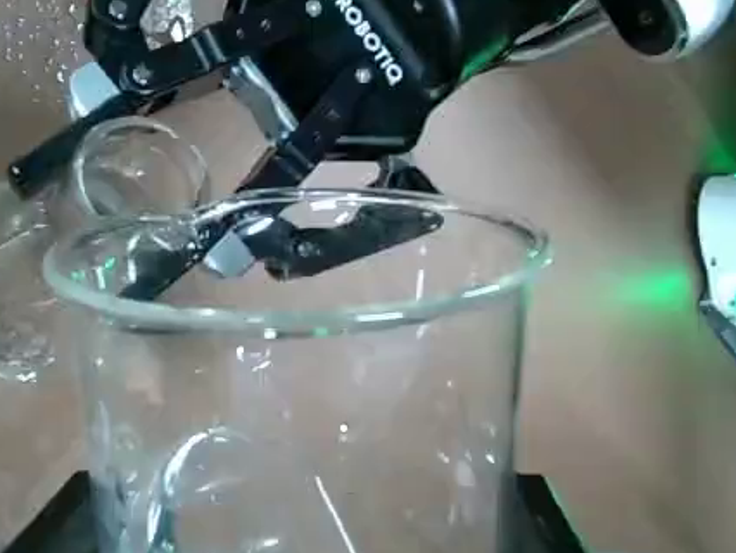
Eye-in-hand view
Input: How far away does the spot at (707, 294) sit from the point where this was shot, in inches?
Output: 29.3 in
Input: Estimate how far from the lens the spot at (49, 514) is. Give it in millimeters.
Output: 118 mm
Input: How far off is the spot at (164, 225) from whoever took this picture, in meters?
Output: 0.172 m
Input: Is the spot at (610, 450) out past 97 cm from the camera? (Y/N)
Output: N
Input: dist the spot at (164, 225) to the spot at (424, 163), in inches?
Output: 12.2 in
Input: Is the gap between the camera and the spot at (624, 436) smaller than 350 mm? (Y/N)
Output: N
